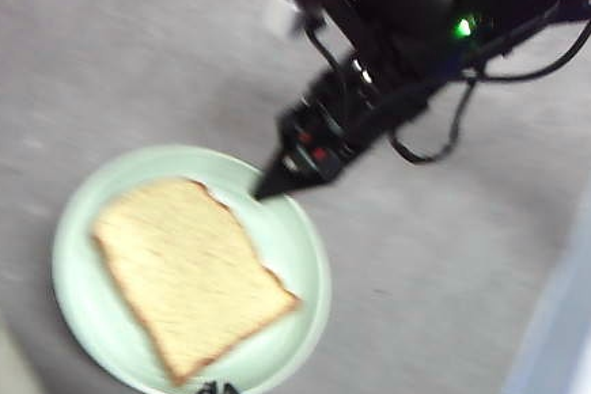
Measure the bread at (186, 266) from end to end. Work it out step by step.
Physical size ≈ 15.8 cm
Edges: (134, 189), (237, 342)
Apparent size = √((237 − 134)² + (342 − 189)²) = 184 px
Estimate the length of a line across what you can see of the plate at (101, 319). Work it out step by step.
Physical size ≈ 23.0 cm
Edges: (53, 273), (329, 273)
Apparent size = 329 − 53 = 276 px
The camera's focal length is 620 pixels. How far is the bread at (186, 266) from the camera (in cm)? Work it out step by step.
Depth = focal length × physical size ÷ apparent size = 620 × 15.8 ÷ 184 = 53.2 cm
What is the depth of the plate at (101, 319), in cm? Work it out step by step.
Depth = focal length × physical size ÷ apparent size = 620 × 23.0 ÷ 276 = 51.7 cm
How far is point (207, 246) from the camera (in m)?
0.516
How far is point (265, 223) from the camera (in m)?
0.548
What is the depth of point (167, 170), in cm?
55.1
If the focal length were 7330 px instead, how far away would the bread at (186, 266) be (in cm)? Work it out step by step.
Depth = focal length × physical size ÷ apparent size = 7330 × 15.8 ÷ 184 = 629.4 cm
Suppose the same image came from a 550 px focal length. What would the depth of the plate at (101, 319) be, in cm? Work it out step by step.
Depth = focal length × physical size ÷ apparent size = 550 × 23.0 ÷ 276 = 45.8 cm
